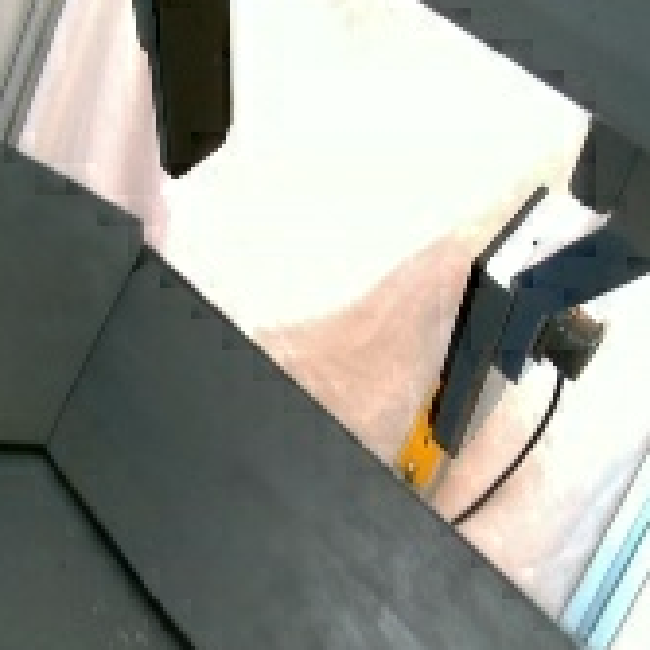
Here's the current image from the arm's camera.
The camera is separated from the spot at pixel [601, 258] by 9.9 centimeters.
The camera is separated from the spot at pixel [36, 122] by 92.5 centimeters.
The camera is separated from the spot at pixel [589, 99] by 7.6 centimeters.
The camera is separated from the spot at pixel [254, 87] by 76.9 centimeters.
